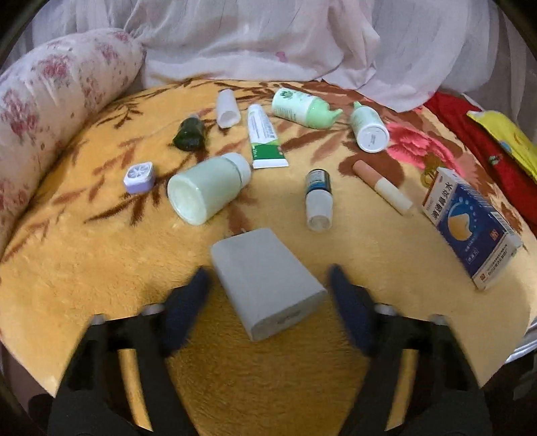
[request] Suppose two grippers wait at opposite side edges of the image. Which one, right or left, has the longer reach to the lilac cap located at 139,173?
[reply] right
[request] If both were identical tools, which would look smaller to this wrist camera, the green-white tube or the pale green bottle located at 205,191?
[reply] the green-white tube
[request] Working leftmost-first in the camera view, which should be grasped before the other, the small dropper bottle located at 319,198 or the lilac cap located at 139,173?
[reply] the lilac cap
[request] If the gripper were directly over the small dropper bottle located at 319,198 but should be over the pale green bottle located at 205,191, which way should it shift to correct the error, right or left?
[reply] left
